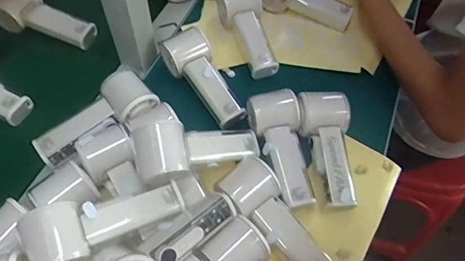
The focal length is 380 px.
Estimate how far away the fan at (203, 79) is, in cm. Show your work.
Opposite edges: (177, 34), (228, 128)
True span ≈ 14.7 cm
Span in the image = √((228 − 177)² + (128 − 34)²) = 107 px
Depth = focal length × true span / span in the image = 380 × 14.7 / 107 = 52.2 cm
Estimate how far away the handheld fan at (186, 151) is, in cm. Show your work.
Opposite edges: (135, 167), (253, 132)
True span ≈ 14.1 cm
Span in the image = √((253 − 135)² + (167 − 132)²) = 123 px
Depth = focal length × true span / span in the image = 380 × 14.1 / 123 = 43.6 cm
